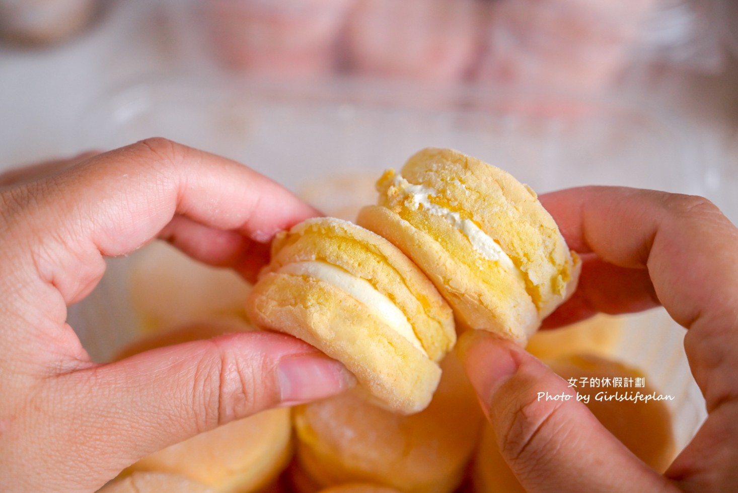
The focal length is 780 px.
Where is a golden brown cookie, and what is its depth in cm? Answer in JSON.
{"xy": [357, 307], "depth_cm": 16.4}
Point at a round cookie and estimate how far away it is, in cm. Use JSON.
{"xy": [476, 239], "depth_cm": 16.5}
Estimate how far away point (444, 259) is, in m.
0.163
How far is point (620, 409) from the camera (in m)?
0.201
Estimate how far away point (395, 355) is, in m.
0.167
